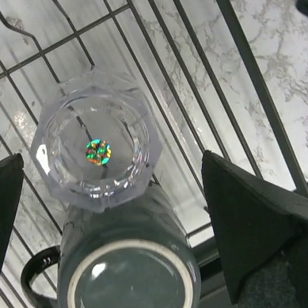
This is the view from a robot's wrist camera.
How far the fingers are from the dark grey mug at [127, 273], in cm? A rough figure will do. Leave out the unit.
7
